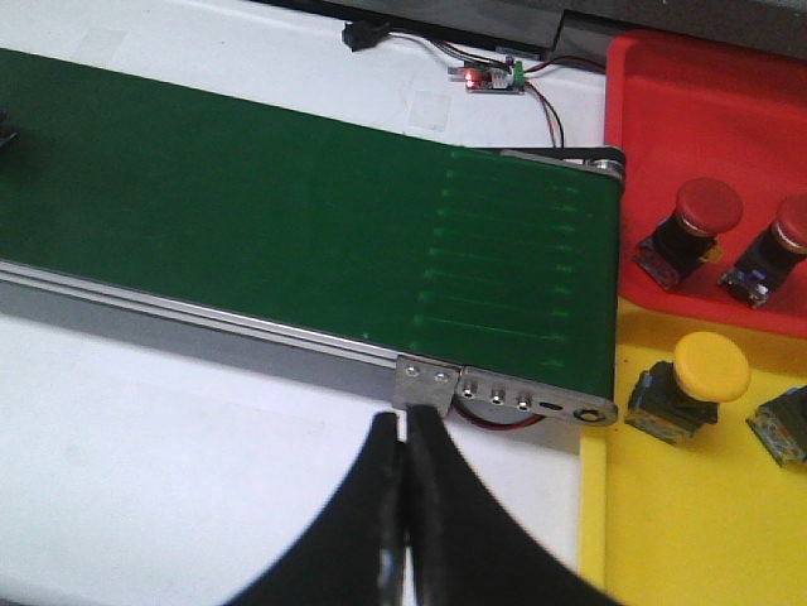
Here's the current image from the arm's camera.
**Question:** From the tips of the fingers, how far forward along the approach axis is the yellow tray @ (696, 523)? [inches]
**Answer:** 7.2 inches forward.

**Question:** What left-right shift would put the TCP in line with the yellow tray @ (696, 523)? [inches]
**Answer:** Roughly 6.3 inches to the right for the yellow tray @ (696, 523).

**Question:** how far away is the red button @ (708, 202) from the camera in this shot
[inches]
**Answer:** Looks like 14.3 inches.

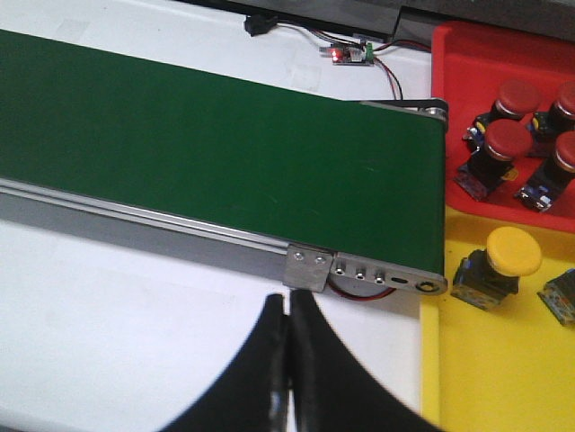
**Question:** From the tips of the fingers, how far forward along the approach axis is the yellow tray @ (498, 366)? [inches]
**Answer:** 7.1 inches forward.

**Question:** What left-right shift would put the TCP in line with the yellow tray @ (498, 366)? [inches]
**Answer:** Roughly 6.3 inches to the right for the yellow tray @ (498, 366).

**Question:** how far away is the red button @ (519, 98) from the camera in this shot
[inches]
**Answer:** Looks like 15.4 inches.

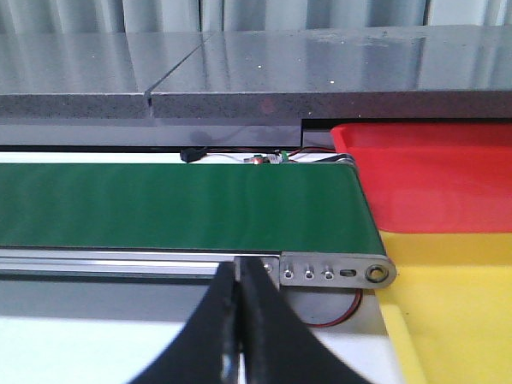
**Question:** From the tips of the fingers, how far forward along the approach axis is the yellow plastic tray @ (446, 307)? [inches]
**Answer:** 7.4 inches forward.

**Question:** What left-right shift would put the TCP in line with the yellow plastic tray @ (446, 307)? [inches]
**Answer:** Roughly 6.5 inches to the right for the yellow plastic tray @ (446, 307).

